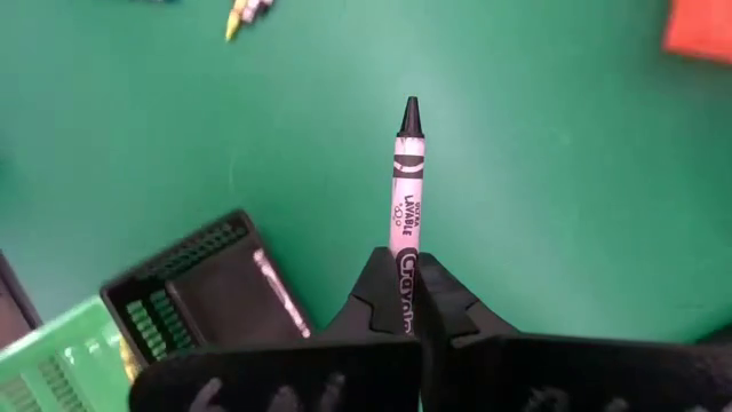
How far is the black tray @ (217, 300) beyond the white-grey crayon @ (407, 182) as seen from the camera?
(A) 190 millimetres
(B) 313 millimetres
A
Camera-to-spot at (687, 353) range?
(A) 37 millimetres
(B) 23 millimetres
A
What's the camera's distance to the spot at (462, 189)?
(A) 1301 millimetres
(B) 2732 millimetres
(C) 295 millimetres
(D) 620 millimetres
C
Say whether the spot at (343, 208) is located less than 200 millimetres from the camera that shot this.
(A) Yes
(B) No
B
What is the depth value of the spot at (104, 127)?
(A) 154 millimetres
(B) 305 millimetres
B
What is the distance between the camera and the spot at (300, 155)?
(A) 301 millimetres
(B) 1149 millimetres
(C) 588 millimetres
A
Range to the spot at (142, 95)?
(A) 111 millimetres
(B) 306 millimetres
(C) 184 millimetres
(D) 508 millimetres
B
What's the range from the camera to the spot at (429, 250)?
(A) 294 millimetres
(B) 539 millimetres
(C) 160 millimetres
A
